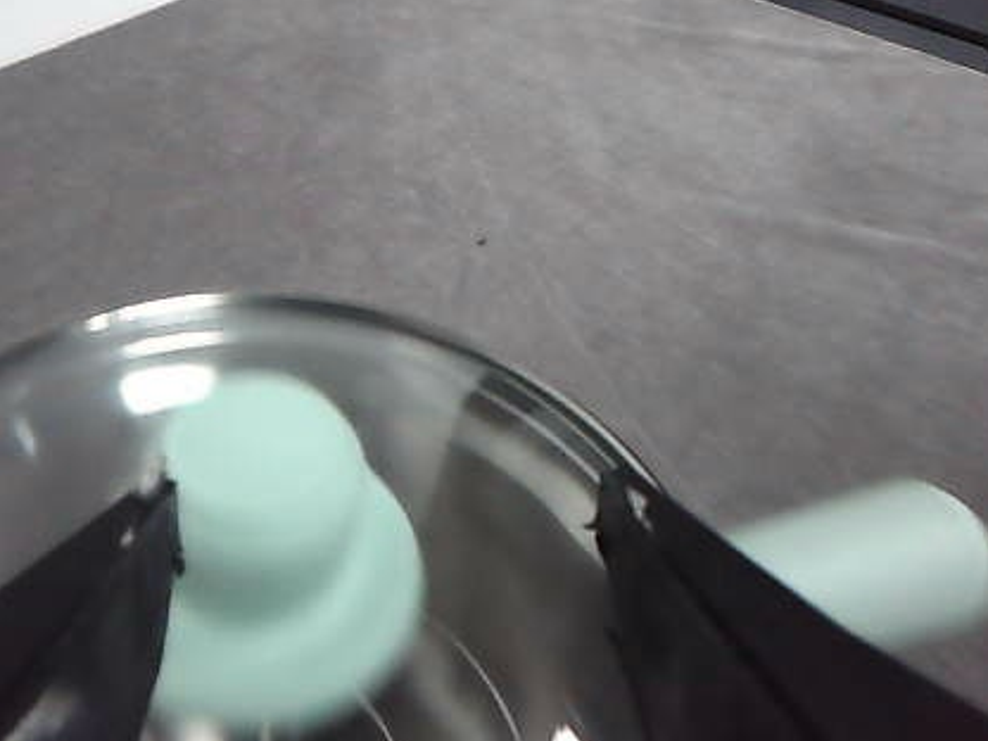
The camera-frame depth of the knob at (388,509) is 16.9 centimetres.
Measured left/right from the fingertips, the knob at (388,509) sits 0.2 centimetres left.
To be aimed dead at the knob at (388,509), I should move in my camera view down.
